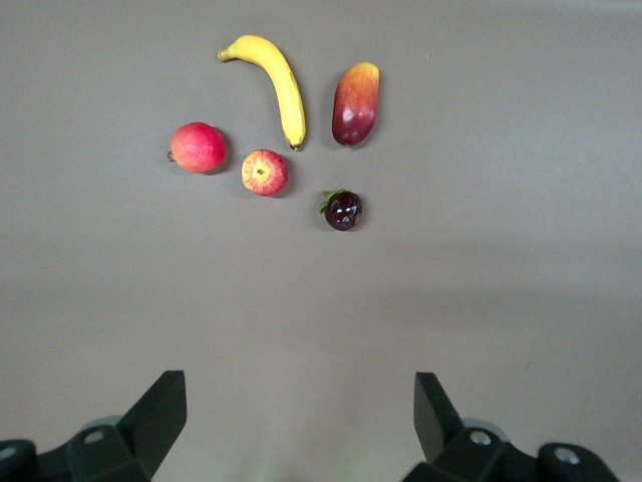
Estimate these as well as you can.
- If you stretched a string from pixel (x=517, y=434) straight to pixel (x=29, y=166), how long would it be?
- Approx. 94.9 centimeters
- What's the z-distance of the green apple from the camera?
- I don't see any green apple in this image.
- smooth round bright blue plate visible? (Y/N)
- N
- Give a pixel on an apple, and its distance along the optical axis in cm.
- (x=266, y=171), 57.1 centimeters
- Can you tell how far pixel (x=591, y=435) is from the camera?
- Approx. 65.6 centimeters
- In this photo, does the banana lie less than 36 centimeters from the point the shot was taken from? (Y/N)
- N
